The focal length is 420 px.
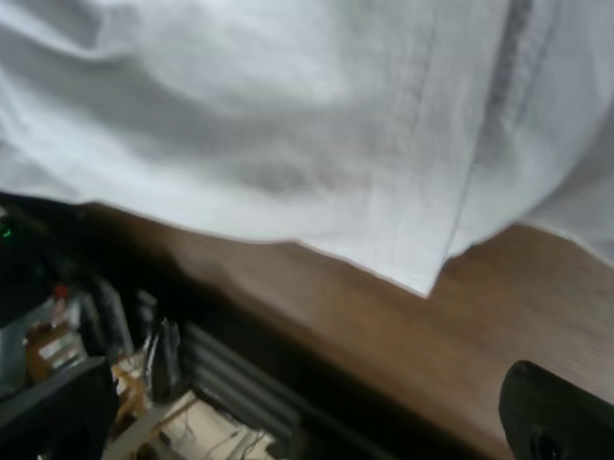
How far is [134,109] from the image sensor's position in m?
0.135

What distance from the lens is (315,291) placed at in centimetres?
18.0

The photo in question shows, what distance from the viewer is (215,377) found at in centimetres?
23.6

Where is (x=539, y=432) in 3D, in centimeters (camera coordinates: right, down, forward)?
(4.6, 4.0, 8.1)

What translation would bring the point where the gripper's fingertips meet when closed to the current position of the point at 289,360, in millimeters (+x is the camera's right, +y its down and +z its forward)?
(-9, 31, 114)

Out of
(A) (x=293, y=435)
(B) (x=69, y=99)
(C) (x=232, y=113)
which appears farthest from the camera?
(A) (x=293, y=435)

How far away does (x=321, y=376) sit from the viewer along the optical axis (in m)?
0.204

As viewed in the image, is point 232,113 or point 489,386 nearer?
point 232,113

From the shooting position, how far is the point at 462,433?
17.1cm

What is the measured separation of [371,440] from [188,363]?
0.116 metres

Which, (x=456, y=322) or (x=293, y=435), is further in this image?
(x=293, y=435)

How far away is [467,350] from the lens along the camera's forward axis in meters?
0.149

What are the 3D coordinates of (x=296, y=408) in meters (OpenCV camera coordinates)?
(-0.005, 0.088, 0.204)

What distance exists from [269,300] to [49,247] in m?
0.154

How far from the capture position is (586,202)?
94mm

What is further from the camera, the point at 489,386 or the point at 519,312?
the point at 489,386

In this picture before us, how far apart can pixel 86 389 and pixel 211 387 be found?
6.85 inches

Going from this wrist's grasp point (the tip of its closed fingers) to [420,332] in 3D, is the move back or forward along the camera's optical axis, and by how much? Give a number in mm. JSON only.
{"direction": "forward", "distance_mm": 62}

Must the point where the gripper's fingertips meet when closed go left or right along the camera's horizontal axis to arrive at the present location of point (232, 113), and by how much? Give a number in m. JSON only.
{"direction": "left", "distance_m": 0.022}

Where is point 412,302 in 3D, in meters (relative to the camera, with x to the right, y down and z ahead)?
(0.039, 0.027, 0.152)

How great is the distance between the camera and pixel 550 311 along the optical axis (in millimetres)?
123

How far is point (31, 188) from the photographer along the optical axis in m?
0.183

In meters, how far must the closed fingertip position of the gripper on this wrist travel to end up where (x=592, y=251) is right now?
0.075

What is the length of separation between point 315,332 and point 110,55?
139 mm

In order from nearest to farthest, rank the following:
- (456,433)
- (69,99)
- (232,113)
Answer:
(232,113) < (69,99) < (456,433)

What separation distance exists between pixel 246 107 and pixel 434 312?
95mm
